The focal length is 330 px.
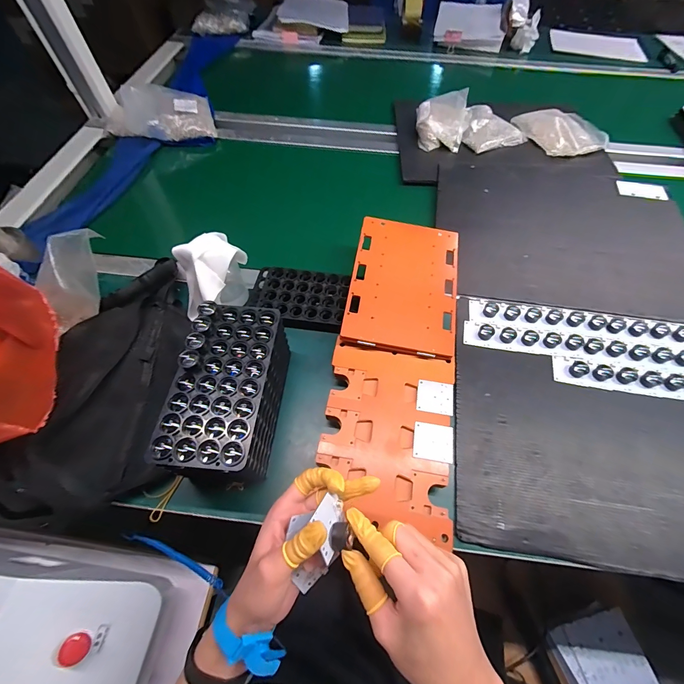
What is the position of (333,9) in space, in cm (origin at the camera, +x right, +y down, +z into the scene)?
(-2.7, -109.9, 111.8)

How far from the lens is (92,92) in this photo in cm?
79.8

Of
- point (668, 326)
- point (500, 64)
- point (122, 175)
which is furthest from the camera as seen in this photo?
point (500, 64)

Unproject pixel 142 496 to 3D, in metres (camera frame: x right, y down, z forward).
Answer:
(-0.242, 0.189, 0.400)

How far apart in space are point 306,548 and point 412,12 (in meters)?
1.521

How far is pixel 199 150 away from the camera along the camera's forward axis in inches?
31.89

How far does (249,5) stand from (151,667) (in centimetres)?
181.0

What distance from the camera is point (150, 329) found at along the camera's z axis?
49.5cm

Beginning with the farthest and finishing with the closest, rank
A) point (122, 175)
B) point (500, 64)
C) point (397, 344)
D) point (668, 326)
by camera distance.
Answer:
point (500, 64) > point (122, 175) > point (668, 326) > point (397, 344)

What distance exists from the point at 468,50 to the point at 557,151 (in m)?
0.610

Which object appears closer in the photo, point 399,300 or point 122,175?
point 399,300

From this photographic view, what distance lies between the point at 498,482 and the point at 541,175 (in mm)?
654

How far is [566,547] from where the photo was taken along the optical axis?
36.5 cm

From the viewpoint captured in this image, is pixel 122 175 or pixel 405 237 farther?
pixel 122 175

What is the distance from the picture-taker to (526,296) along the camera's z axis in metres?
0.551

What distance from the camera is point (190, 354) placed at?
1.209 ft

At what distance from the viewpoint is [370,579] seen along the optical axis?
0.260 m

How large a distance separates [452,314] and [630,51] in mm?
1320

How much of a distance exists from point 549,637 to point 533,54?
1651 mm

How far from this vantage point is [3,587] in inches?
14.37

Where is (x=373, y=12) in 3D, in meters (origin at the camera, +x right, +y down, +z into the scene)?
(0.112, -1.154, 1.183)

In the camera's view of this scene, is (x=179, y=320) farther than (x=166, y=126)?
No

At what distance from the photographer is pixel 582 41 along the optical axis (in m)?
1.109
